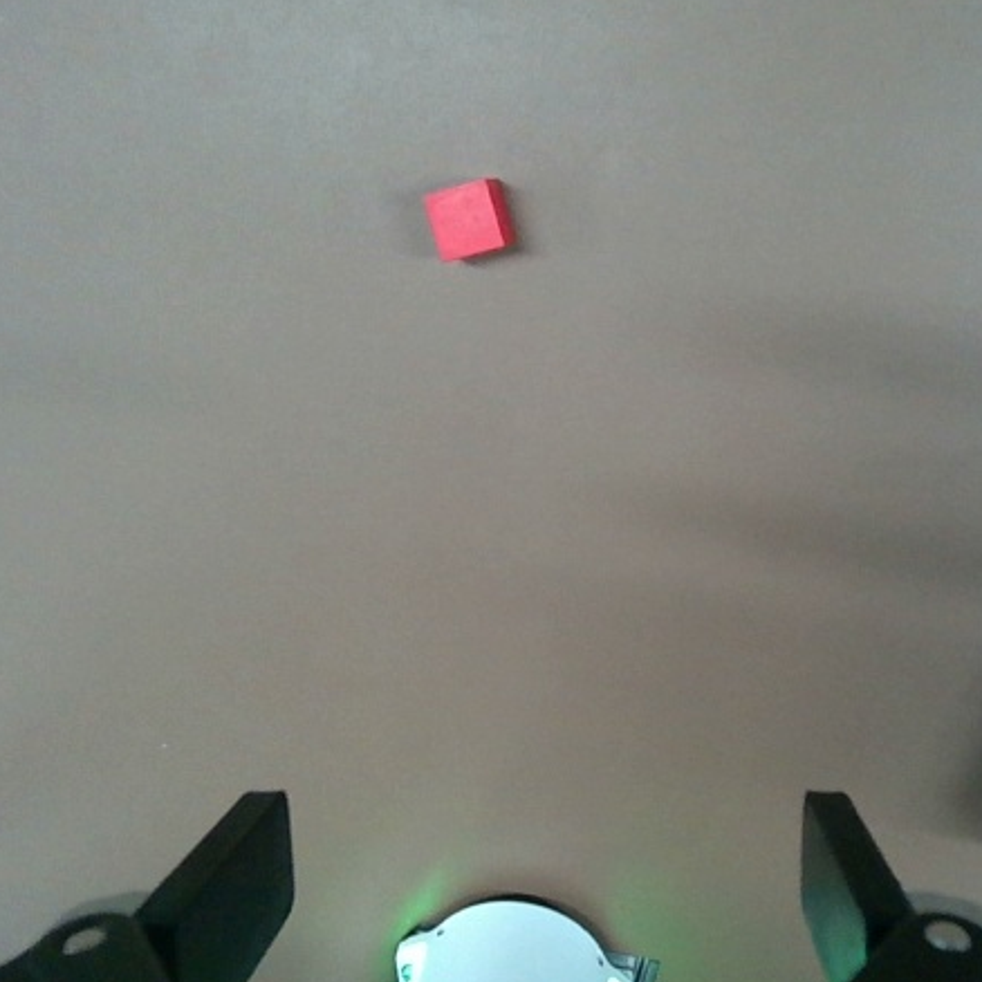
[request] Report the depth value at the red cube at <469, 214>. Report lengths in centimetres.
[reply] 44.7 cm
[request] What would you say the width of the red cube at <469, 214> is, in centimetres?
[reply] 3.9 cm
